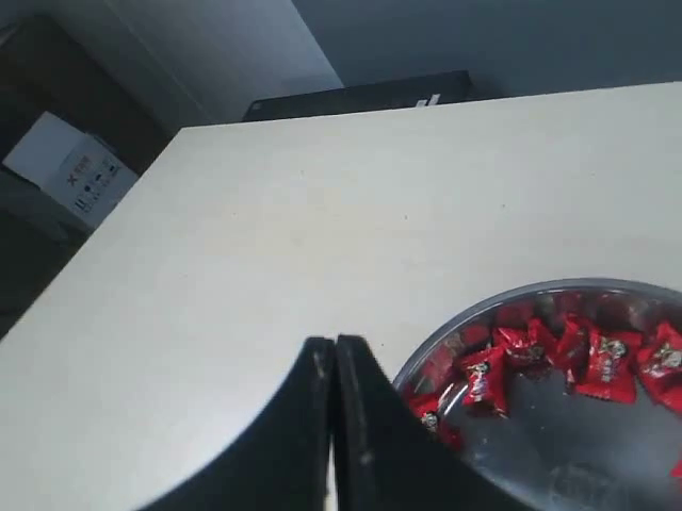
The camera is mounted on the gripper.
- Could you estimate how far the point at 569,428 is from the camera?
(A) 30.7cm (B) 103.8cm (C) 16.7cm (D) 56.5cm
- A
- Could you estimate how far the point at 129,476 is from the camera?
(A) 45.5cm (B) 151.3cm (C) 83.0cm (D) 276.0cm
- A
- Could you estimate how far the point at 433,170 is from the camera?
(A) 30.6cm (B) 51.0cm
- B
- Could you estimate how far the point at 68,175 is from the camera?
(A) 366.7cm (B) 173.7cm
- B
